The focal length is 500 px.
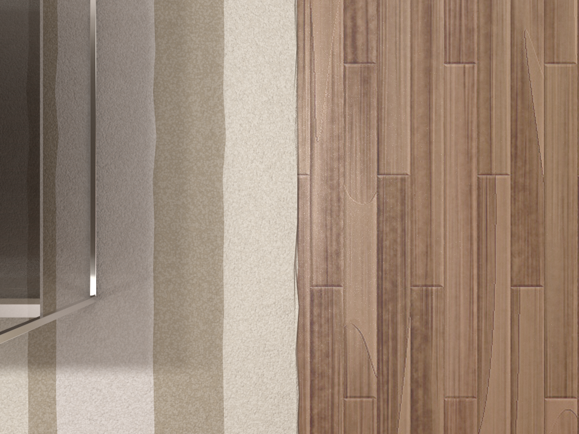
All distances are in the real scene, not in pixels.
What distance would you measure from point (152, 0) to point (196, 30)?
135mm

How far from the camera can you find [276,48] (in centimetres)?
128

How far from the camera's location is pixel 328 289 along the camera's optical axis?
1.29 meters

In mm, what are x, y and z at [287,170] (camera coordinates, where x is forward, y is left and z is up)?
(1278, 5, 119)

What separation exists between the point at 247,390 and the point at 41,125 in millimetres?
785

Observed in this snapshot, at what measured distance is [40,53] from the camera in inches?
40.2

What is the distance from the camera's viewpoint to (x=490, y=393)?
129 cm

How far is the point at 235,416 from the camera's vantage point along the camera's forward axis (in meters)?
1.28

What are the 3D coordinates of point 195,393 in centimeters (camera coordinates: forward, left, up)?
(128, 24, -45)

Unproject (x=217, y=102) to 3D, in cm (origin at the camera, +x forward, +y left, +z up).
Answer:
(128, 18, 29)

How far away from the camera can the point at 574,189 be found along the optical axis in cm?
129

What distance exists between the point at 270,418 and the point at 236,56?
926 millimetres

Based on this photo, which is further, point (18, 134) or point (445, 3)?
point (445, 3)

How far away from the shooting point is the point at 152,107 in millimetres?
1277

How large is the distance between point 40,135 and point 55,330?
1.74 ft

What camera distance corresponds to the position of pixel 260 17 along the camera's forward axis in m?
1.28

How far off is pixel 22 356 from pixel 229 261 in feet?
1.91

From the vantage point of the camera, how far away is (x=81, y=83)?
50.2 inches

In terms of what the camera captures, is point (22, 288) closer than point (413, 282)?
Yes

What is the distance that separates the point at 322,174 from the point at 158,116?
1.46ft

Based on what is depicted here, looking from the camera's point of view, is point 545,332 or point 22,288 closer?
point 22,288
